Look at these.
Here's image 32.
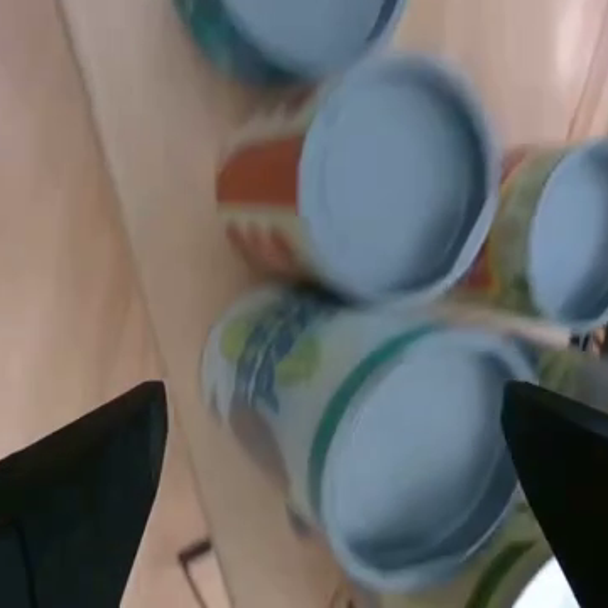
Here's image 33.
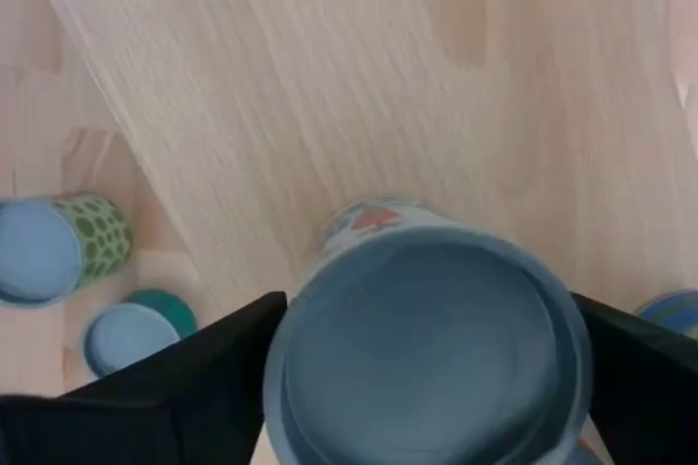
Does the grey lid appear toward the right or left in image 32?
right
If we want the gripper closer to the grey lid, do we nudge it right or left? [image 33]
left
